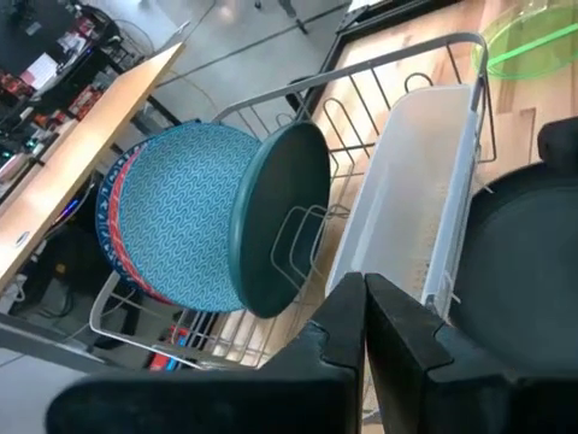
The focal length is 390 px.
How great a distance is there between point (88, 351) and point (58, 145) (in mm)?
1099

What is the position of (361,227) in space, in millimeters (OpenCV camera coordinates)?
(50, 7, 265)

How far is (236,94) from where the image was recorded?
10.604 ft

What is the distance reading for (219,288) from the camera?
1.438ft

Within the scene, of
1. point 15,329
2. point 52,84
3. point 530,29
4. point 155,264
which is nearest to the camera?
point 155,264

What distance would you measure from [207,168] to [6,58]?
8.507 feet

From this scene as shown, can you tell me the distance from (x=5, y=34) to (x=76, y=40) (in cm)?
34.6

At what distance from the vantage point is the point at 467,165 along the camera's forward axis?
0.243 metres

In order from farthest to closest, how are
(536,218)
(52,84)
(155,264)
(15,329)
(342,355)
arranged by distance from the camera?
(52,84) > (15,329) > (155,264) > (536,218) > (342,355)

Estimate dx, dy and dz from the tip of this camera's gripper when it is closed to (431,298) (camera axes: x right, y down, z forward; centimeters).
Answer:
(5.6, 2.4, 9.8)

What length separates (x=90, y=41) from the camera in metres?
2.519

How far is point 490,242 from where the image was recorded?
34.2cm

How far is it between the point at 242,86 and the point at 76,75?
1167 millimetres

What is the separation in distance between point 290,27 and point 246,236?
340.0 cm

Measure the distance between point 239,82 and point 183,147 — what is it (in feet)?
10.093

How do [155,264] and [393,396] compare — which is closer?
[393,396]

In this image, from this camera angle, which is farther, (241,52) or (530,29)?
(241,52)

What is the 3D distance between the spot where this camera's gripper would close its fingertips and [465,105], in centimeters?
22.9

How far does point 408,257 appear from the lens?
0.316 metres

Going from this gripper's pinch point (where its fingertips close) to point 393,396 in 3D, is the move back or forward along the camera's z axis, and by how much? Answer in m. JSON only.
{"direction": "back", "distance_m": 0.034}

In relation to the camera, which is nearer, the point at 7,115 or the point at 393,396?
the point at 393,396

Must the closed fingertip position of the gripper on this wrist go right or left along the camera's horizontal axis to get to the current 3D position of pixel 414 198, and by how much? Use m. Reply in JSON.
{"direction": "right", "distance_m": 0.086}

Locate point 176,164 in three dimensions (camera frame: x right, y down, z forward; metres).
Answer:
(-0.121, -0.057, 0.440)

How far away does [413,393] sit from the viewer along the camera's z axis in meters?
0.063

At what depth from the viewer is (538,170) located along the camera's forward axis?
329 millimetres

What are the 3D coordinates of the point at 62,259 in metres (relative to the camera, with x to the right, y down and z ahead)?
(-1.111, 0.212, 2.031)

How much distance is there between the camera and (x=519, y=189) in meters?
0.339
